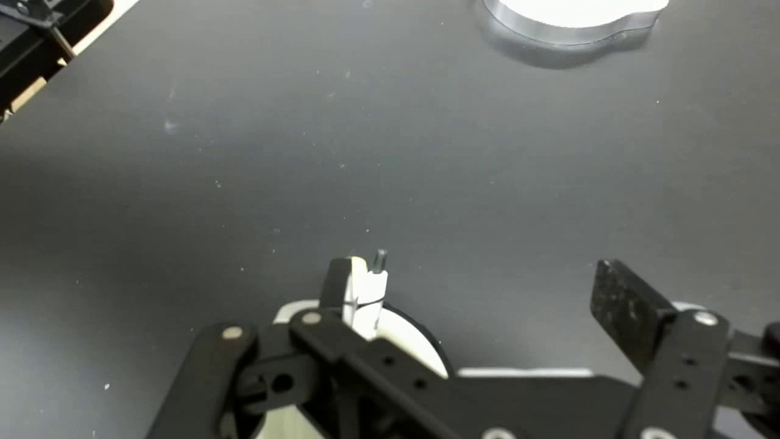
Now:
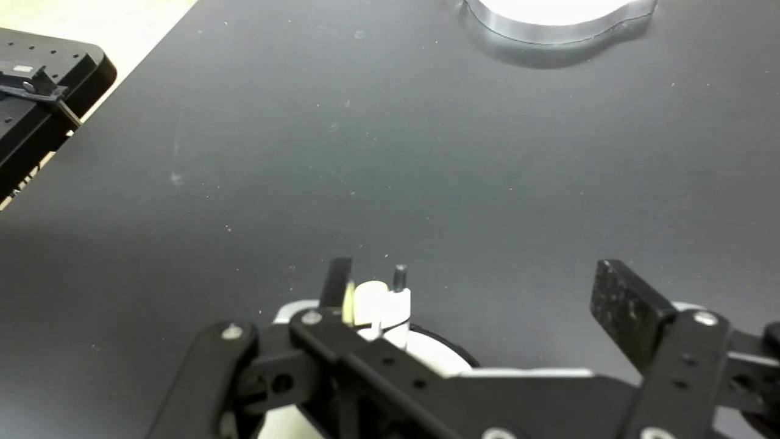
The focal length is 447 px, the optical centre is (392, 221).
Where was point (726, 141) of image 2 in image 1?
[695, 164]
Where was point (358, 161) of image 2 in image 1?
[351, 135]
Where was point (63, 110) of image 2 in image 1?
[56, 38]
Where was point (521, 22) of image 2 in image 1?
[526, 17]
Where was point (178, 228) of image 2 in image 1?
[168, 177]
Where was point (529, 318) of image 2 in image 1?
[490, 305]
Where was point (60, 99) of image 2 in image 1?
[54, 25]
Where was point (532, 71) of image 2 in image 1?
[530, 68]
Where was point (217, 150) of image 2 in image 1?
[213, 104]
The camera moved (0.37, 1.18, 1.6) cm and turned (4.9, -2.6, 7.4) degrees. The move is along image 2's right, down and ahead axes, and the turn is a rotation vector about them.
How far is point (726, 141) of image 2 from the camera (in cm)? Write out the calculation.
Same point in image 1: (695, 164)
Lens distortion: small
Without the rotation = (695, 164) rotated by (-4.9, 2.6, -7.4) degrees = (714, 161)
Shift in y = 161 − 141 = 20 px
Pixels from centre = 161 − 221 = -60 px
Depth = (focal length × move down − pixels from centre × move ahead) / shift = (447 × 1.18 − (-60) × 1.6) / 20 = (527.46 − (-96)) / 20 = 623.46 / 20 = 31.2 cm
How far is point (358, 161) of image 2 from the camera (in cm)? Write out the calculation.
Same point in image 1: (351, 135)
Lens distortion: small
Without the rotation = (351, 135) rotated by (-4.9, 2.6, -7.4) degrees = (364, 179)
Shift in y = 179 − 161 = 18 px
Pixels from centre = 179 − 221 = -42 px
Depth = (focal length × move down − pixels from centre × move ahead) / shift = (447 × 1.18 − (-42) × 1.6) / 18 = (527.46 − (-67.2)) / 18 = 594.66 / 18 = 33.0 cm
